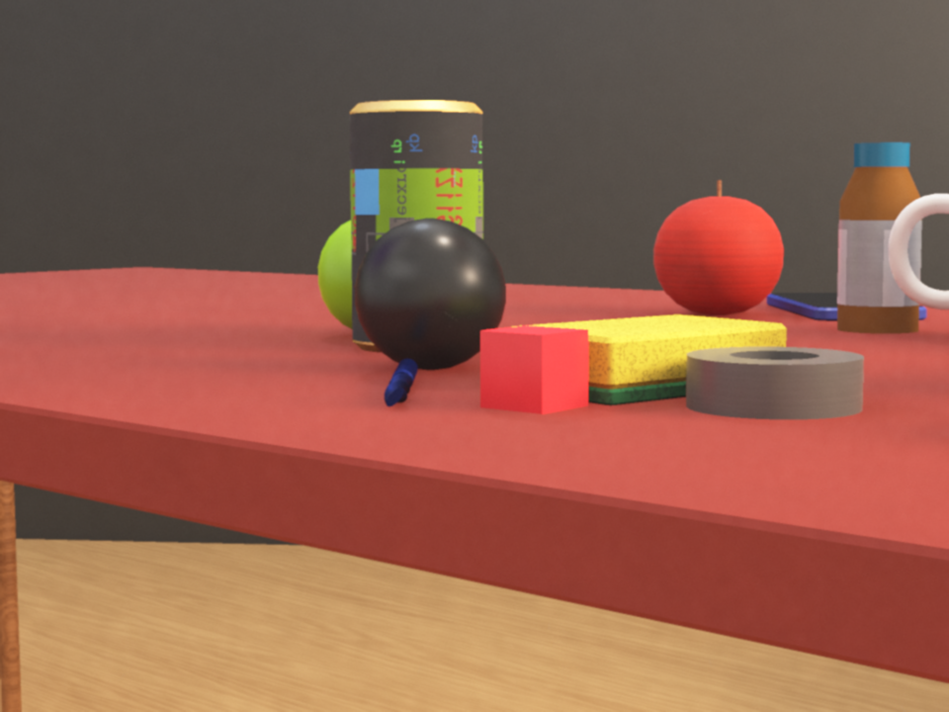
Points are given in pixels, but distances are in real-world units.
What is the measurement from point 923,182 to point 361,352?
2.844 m

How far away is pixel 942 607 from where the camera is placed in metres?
0.337

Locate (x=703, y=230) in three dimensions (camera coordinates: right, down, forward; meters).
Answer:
(0.140, -0.077, 0.950)

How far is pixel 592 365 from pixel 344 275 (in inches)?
10.91

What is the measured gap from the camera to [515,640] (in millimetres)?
2852

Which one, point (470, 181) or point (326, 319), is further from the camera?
point (326, 319)

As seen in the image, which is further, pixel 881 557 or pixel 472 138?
pixel 472 138

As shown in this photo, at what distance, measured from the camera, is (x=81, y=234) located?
3615 millimetres

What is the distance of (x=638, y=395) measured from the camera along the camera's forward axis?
0.573 meters

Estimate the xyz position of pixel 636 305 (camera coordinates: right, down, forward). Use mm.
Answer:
(113, -36, 1080)

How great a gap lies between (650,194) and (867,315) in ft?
8.625

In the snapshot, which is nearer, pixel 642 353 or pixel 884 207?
pixel 642 353

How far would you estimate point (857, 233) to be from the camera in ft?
2.798

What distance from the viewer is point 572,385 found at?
0.559 meters

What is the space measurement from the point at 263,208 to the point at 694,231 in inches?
106.01

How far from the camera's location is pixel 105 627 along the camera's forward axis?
2948 millimetres

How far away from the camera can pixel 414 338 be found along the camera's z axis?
65.5 cm

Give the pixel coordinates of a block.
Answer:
[534,369]
